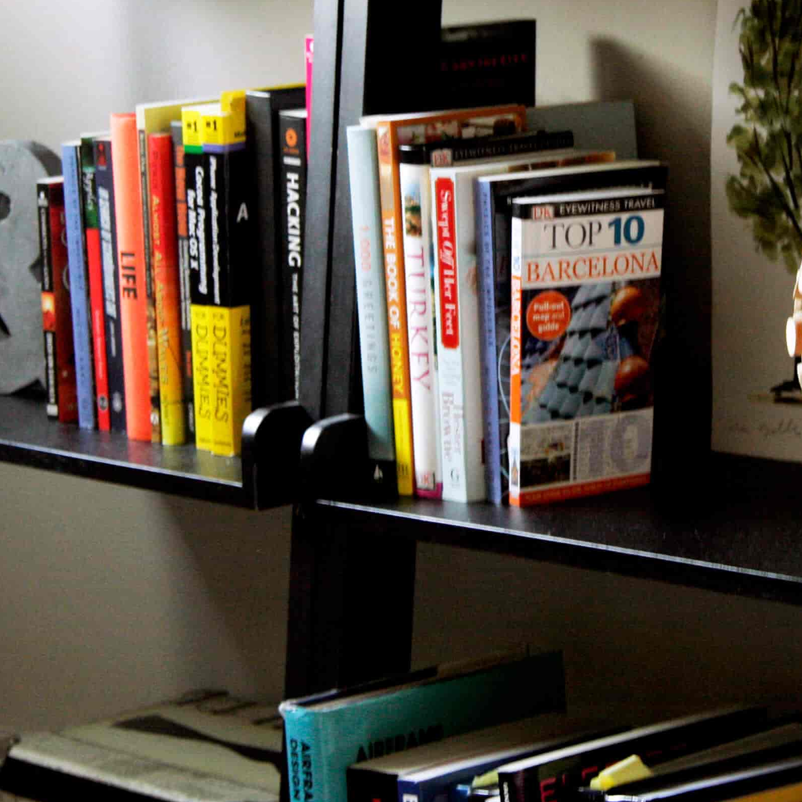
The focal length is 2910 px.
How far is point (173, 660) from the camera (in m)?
2.383
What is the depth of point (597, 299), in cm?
181.1
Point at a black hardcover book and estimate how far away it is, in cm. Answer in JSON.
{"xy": [266, 242], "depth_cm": 198.8}
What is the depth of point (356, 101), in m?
1.860
